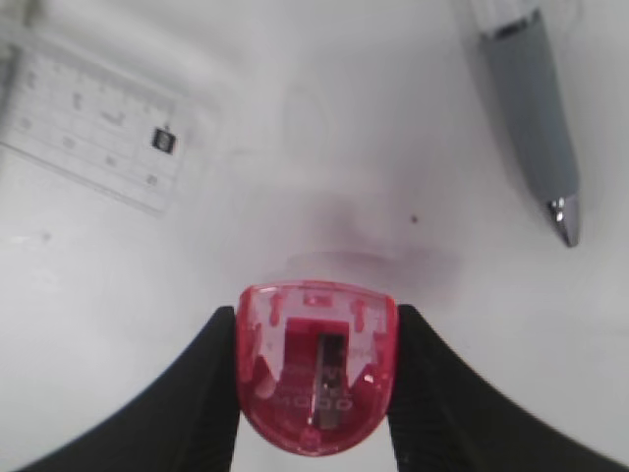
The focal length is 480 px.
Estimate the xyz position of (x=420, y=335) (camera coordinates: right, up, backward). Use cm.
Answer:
(2.1, -2.4, -9.9)

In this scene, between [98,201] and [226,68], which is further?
[98,201]

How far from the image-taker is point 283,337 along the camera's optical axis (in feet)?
0.34

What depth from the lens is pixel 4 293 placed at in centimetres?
15.6

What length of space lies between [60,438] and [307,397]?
0.454 ft

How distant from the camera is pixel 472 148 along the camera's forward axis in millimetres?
117

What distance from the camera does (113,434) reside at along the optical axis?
0.07 m

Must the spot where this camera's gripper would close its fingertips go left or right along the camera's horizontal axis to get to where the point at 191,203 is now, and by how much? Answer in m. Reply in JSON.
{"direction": "left", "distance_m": 0.033}

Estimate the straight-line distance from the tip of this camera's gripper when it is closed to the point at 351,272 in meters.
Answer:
0.02

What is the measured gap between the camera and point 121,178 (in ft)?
0.42

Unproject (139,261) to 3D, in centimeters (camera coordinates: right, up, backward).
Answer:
(-5.3, -1.3, -14.4)

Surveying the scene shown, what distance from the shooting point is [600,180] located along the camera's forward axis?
4.63 inches

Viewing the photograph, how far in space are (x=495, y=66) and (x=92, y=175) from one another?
103 mm

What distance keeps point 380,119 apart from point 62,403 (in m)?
0.16

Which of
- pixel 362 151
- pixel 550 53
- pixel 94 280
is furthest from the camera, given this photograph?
pixel 94 280

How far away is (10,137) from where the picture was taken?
12.7cm

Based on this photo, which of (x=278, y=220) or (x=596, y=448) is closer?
(x=278, y=220)

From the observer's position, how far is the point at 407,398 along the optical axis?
9.4 cm

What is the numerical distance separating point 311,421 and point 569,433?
4.10 inches

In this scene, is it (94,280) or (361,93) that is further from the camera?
(94,280)

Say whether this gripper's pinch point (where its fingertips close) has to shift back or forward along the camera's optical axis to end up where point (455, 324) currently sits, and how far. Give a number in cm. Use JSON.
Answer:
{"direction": "forward", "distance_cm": 2.3}

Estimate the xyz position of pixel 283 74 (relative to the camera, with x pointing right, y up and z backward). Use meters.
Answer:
(-0.008, 0.033, -0.112)

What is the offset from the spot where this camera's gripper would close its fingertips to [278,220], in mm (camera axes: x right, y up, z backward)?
(-9, 25, -11)

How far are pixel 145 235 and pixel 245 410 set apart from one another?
59mm

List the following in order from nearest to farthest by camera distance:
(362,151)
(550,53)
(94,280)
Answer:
1. (550,53)
2. (362,151)
3. (94,280)

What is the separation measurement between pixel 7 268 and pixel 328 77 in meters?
0.12

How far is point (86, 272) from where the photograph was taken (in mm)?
148
